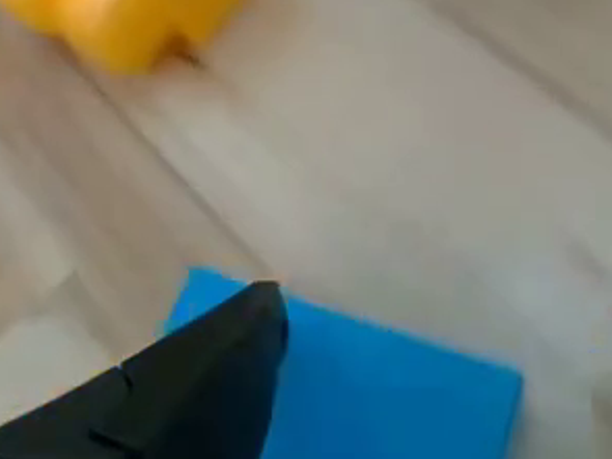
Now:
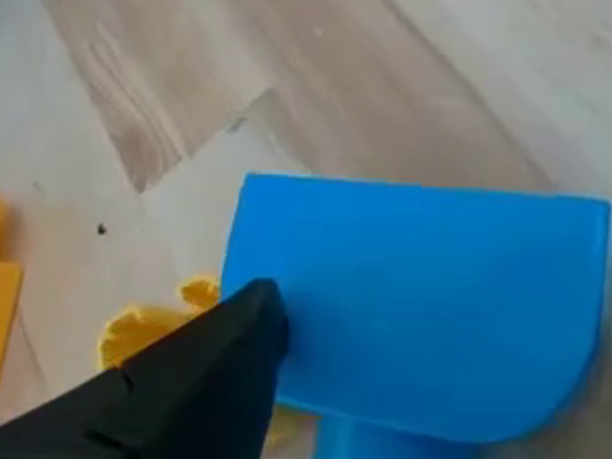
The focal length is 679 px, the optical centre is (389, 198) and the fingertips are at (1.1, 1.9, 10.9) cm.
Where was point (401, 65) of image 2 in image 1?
[198, 242]
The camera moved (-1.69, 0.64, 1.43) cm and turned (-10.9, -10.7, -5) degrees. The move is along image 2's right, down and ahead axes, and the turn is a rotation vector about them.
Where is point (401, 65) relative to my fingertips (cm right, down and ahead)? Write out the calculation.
Same point in image 1: (198, 242)
Lens distortion: small
Corrected for the turn = (198, 242) rotated by (10.9, 10.7, 5) degrees = (331, 102)
Disparity in x = 331 - 401 = -70 px
Pixels from centre = 331 - 389 = -58 px
Depth = (focal length · move right - pixels from centre · move ahead) / disparity = (679 · (-1.69) - (-58) · 1.43) / (-70) = (-1147.51 - (-82.94)) / (-70) = -1064.57 / (-70) = 15.2 cm
Right of the camera = (x - centre x) · depth / focal length = (401 - 389) · 15.2 / 679 = 0.3 cm
Down from the camera = (y - centre y) · depth / focal length = (65 - 198) · 15.2 / 679 = -3.0 cm
Offset = (right, down, depth) - fingertips = (0.3, -3.0, 15.2) - (1.1, 1.9, 10.9) = (-0.8, -4.9, 4.3) cm
Between the fingers? no
